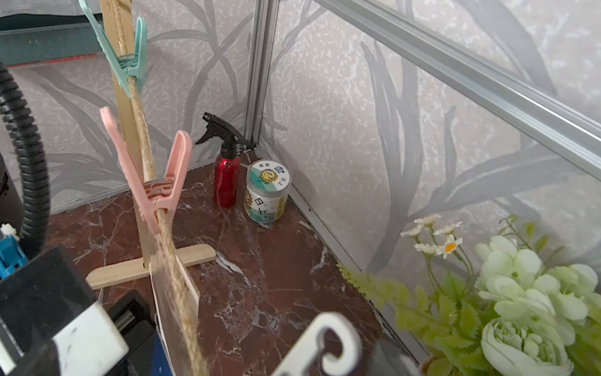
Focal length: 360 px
Input: Estimate the distance between the camera and the spot at (217,69). Measure in inches.
Output: 28.7 in
Input: Can you tell if the spot at (242,230) is more than 36 in away from the camera? (yes/no)
Output: no
Input: Distance between the spot at (581,134) and the spot at (451,204) please
Measure in inches.
Output: 7.4 in
Input: how far the spot at (376,264) from the spot at (242,230)
Measure in inches.
Output: 9.5 in
Input: Camera distance of the spot at (451,204) in inches?
Output: 21.7 in
Input: What's the depth to the spot at (475,138) in inches?
Output: 19.4 in
Input: how far away is the spot at (581,134) from the camera in this shot
Measure in inches.
Output: 14.9 in
